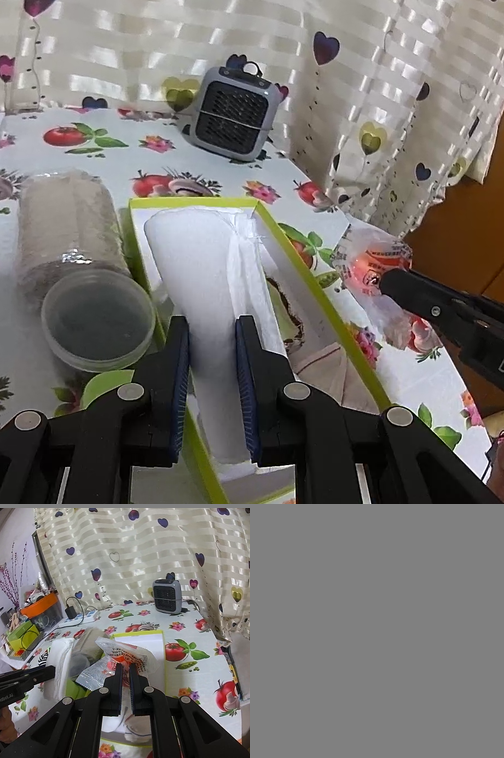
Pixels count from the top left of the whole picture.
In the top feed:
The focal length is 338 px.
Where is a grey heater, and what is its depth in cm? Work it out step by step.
Location: (234, 114)
Opposite edges: (194, 97), (272, 128)
Size in pixels = √((272 − 194)² + (128 − 97)²) = 84 px
Physical size ≈ 12.5 cm
Distance from the camera = focal length × physical size / size in pixels = 338 × 12.5 / 84 = 50.3 cm
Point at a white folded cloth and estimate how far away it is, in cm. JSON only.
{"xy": [204, 262], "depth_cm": 12.7}
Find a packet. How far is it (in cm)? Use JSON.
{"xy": [374, 262], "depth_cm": 17.6}
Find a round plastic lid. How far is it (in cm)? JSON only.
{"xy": [98, 319], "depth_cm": 18.9}
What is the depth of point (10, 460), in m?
0.051
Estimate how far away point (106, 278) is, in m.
0.210
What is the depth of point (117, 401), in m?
0.073
